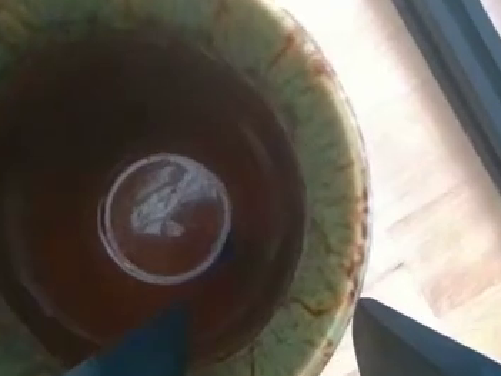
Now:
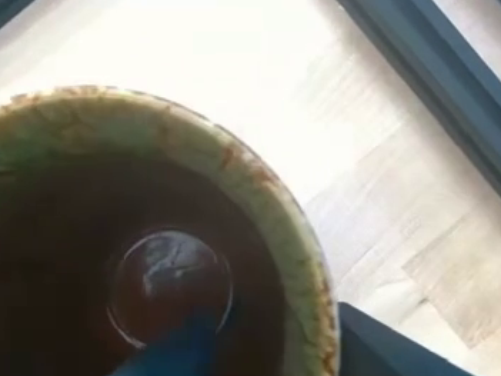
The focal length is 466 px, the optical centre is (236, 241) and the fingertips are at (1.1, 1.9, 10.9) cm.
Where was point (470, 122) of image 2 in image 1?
[477, 97]
